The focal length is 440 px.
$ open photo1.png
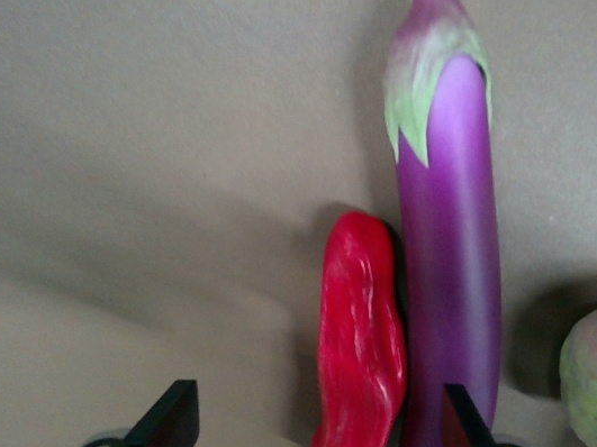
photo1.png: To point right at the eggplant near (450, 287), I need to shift 4.9cm to the right and 4.7cm up.
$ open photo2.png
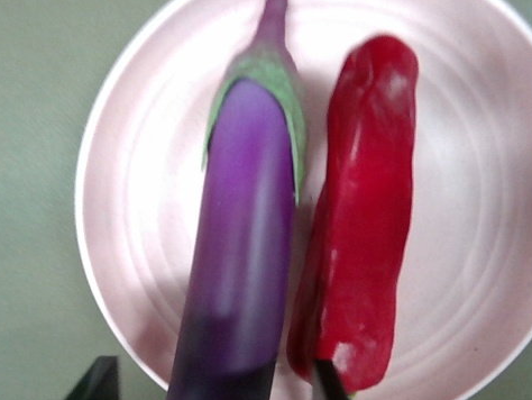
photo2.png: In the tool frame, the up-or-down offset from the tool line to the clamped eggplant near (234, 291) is 4.3cm up.
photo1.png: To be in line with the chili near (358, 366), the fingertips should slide 1.5cm to the right.
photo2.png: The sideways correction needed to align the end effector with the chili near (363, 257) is 5.5cm to the right.
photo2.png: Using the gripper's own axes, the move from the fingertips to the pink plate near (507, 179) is 12.2cm to the right, 8.1cm up and 2.5cm forward.
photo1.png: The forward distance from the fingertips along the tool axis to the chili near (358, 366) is 1.4cm.
